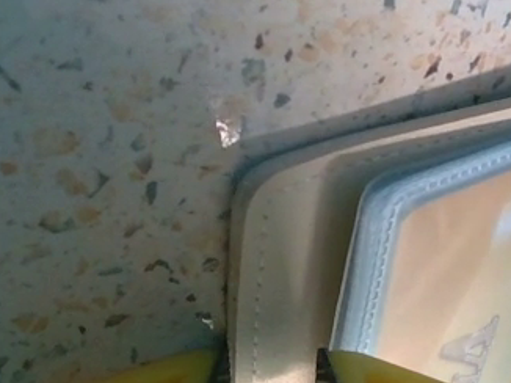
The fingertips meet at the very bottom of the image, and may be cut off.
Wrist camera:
Depth reading at the gold credit card at (486, 255)?
Answer:
The gold credit card at (486, 255) has a depth from the camera of 10.0 centimetres.
you need to point at the gold credit card at (486, 255) - up or down in your camera picture?
Answer:
In the wrist camera frame, the gripper points at the gold credit card at (486, 255) by going up.
is the gold credit card at (486, 255) on the gripper's right side
(yes/no)
Answer:
Yes.
